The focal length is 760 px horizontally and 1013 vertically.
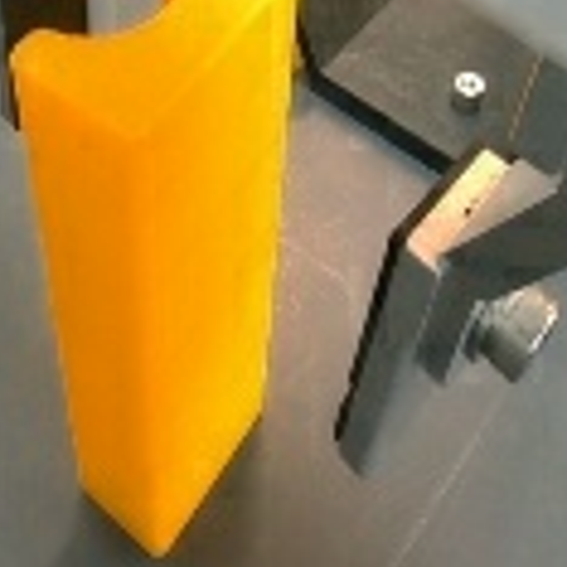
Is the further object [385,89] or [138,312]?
[385,89]

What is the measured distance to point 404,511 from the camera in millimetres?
202

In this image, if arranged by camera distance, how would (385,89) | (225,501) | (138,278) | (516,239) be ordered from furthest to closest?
(385,89), (225,501), (138,278), (516,239)

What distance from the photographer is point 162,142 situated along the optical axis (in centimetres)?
12.0

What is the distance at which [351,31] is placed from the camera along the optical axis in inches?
11.69

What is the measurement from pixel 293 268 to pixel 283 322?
17mm

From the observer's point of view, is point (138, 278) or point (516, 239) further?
point (138, 278)

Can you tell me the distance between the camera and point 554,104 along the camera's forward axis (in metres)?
0.100

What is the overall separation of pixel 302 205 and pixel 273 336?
44mm

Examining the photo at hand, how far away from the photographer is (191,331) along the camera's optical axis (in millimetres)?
153

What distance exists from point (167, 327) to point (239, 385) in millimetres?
49

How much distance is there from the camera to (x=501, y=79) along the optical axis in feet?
0.950

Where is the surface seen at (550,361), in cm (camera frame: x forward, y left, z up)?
(23.3, -7.5, -1.7)

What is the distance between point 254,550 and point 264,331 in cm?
4.1

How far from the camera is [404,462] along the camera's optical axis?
0.687 feet

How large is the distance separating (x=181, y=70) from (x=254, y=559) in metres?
0.102

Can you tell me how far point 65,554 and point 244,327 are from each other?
63mm

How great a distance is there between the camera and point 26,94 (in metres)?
0.125

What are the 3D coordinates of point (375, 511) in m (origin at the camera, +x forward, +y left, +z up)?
(0.201, -0.023, -0.044)

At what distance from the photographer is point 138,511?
17.8cm

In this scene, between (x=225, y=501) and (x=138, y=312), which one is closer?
(x=138, y=312)

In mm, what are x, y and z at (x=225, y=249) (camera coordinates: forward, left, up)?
(154, 12, 5)

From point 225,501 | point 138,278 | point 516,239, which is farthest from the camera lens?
point 225,501
